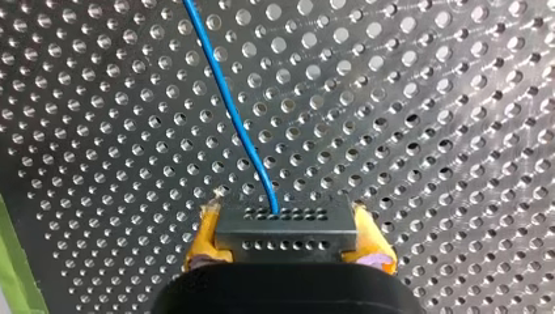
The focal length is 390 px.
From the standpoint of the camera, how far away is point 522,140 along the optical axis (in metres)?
0.254

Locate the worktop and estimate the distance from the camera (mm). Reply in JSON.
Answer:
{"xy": [424, 131], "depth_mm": 264}

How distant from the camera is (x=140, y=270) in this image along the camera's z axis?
1.153ft

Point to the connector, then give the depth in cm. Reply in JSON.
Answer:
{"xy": [286, 226], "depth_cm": 11.7}

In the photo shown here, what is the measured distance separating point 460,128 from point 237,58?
154mm

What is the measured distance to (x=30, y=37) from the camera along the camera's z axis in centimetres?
28.0

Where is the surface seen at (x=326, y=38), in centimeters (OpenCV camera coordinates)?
(3.0, -8.2, 24.9)

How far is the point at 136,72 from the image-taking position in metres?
0.278

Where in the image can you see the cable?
(232,111)

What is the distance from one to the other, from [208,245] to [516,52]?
0.220 meters

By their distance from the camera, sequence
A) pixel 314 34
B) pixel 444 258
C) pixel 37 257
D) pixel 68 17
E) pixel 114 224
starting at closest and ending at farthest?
pixel 314 34, pixel 68 17, pixel 444 258, pixel 114 224, pixel 37 257

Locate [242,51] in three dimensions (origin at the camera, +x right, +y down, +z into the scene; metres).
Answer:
(-0.024, -0.077, 0.260)

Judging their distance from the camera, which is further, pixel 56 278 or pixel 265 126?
pixel 56 278

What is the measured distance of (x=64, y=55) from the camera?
281 millimetres

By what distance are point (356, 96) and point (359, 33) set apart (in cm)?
3.9

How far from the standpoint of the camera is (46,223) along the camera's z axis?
0.345 meters

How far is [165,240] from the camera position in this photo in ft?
1.095

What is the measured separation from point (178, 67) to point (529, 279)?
11.66 inches

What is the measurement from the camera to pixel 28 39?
28.1 cm

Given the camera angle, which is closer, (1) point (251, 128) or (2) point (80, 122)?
(1) point (251, 128)
